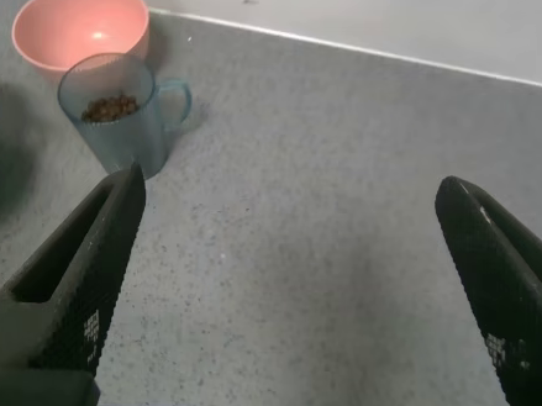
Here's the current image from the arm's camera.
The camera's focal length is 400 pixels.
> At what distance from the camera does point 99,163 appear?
~17.1 inches
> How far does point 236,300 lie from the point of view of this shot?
~14.5 inches
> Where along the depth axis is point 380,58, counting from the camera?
~21.3 inches
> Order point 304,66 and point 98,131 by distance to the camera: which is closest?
point 98,131
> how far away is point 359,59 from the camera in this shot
~21.2 inches
